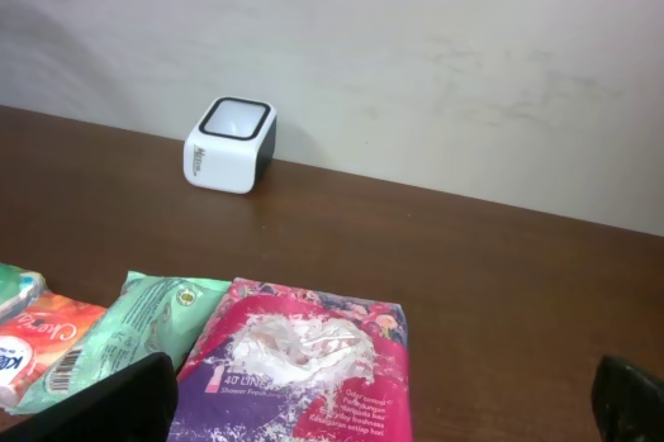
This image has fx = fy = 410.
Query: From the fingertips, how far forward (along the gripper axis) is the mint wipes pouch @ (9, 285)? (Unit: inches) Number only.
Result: 6.7
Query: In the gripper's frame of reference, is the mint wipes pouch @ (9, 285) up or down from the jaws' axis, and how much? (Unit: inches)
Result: down by 3.4
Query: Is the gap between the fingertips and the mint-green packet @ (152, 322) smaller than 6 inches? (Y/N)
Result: N
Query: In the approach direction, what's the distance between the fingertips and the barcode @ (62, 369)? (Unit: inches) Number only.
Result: 4.1
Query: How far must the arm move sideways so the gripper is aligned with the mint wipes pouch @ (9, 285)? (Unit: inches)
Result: left by 10.3
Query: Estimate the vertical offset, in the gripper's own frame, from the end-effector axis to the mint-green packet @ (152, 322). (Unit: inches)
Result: down by 3.8
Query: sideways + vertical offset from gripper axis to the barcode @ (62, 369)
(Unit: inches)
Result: left by 7.2, down by 3.9
